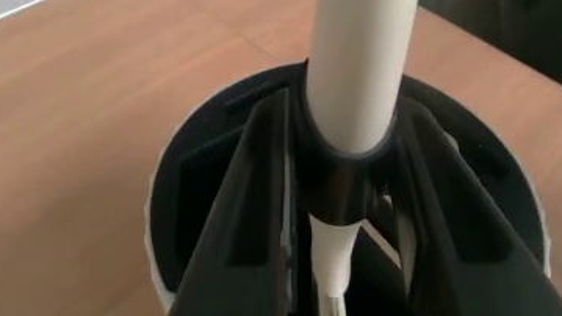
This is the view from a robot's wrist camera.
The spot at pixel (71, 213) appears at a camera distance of 40 cm.
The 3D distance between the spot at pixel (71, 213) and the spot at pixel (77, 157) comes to 6 cm.
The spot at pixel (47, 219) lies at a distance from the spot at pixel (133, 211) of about 6 cm.
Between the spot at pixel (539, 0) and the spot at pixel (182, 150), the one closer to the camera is the spot at pixel (182, 150).
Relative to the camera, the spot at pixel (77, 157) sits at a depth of 44 cm.
